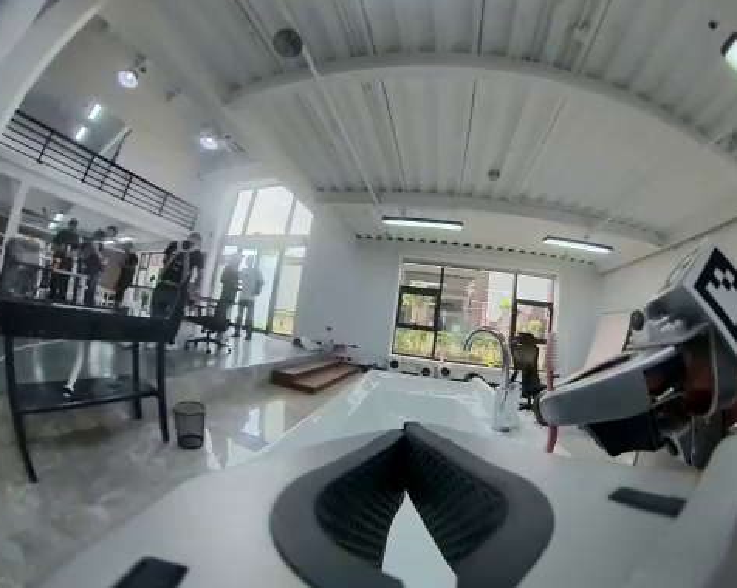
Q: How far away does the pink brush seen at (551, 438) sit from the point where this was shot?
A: About 0.130 m.
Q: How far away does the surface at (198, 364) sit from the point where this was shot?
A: About 2.270 m.
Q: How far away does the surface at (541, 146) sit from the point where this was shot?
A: About 1.674 m.
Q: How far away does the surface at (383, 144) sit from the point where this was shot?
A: About 2.271 m.
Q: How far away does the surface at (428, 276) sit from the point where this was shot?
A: About 4.820 m.
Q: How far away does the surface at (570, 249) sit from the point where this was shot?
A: About 3.461 m.
